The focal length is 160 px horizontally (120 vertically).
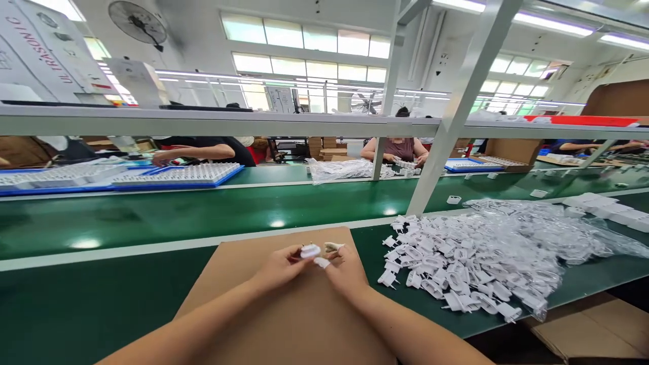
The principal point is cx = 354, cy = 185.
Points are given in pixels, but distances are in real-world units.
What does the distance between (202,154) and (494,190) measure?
1.73m

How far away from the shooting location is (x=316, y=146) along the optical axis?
3069mm

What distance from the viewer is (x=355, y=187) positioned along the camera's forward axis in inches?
35.38

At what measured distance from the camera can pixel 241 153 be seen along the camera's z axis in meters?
1.24

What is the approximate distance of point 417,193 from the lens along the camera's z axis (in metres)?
0.55

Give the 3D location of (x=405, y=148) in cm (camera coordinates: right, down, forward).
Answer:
(44.9, -42.6, 138.7)

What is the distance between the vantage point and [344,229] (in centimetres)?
54.4

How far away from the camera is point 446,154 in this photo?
0.43 meters

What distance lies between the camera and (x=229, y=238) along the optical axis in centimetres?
49.6

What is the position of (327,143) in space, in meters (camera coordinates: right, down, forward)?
(-0.518, -1.099, 3.114)

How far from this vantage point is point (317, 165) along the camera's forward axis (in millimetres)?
1027

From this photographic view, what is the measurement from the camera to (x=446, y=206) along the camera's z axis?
29.94 inches

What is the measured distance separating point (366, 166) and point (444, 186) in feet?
1.66

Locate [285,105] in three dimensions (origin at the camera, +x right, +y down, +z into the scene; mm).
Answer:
(-1161, -1805, 2686)

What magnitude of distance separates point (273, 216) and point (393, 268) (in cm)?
70.9

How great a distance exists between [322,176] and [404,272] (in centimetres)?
71.7
